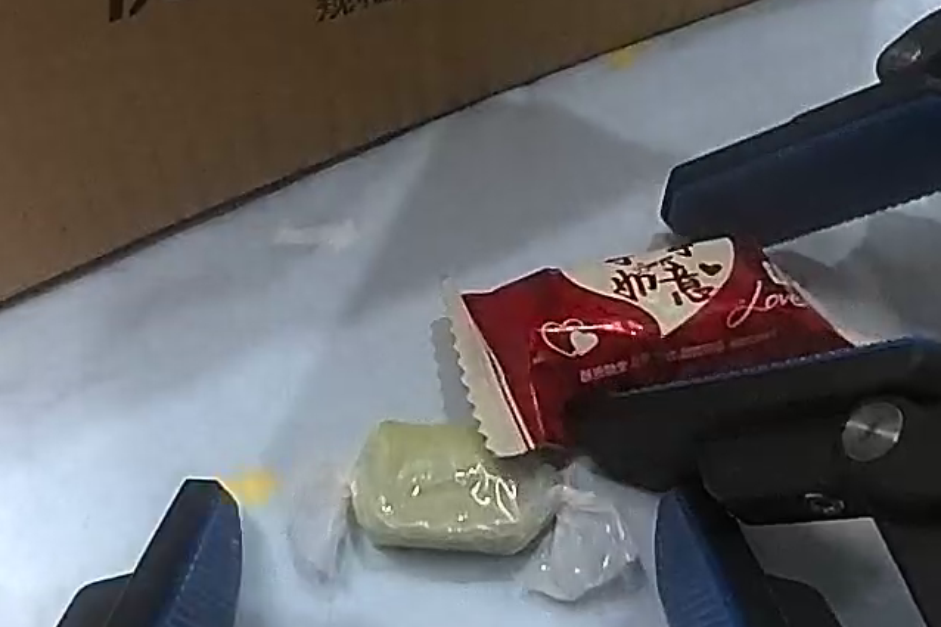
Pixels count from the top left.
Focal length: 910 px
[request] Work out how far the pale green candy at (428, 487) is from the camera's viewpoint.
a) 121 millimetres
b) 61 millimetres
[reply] a) 121 millimetres
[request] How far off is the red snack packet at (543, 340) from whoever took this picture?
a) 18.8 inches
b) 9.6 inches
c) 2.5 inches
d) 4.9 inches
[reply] d) 4.9 inches
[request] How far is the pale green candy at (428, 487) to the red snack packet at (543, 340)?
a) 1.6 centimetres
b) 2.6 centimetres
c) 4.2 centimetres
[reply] b) 2.6 centimetres
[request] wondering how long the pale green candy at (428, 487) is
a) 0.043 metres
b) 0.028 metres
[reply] b) 0.028 metres
